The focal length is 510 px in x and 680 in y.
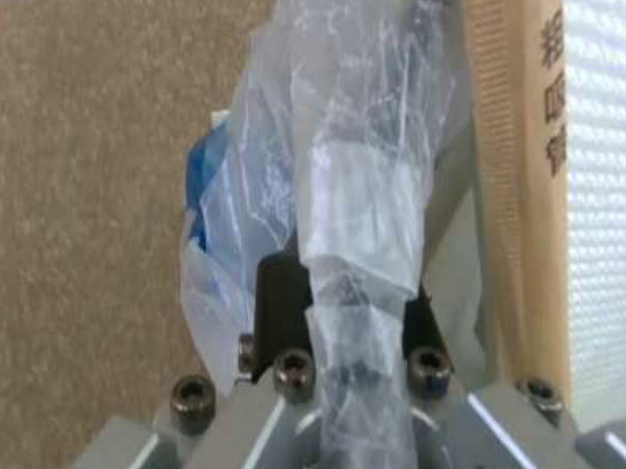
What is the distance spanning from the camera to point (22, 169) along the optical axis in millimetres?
335

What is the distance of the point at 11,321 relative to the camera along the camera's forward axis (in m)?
0.310

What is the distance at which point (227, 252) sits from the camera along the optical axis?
164 millimetres

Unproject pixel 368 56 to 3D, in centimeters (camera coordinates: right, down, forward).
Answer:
(1.3, -3.1, 11.9)

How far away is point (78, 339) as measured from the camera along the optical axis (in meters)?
0.319

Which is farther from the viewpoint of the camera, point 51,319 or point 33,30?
point 33,30

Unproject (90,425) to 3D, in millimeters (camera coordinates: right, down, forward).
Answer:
(-140, 90, 309)

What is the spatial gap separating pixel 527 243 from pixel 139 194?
28.6 cm

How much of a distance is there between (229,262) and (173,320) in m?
0.191

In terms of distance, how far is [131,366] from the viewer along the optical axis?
0.325 meters

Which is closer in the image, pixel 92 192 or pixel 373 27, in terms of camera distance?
pixel 373 27

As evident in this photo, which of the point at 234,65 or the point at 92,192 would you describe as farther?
the point at 234,65

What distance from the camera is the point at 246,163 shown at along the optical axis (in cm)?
15.8

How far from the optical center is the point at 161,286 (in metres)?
0.343

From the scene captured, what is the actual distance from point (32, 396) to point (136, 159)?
138 mm

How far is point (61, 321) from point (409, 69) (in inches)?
11.05

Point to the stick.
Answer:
(517,130)

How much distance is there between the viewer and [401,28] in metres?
0.120
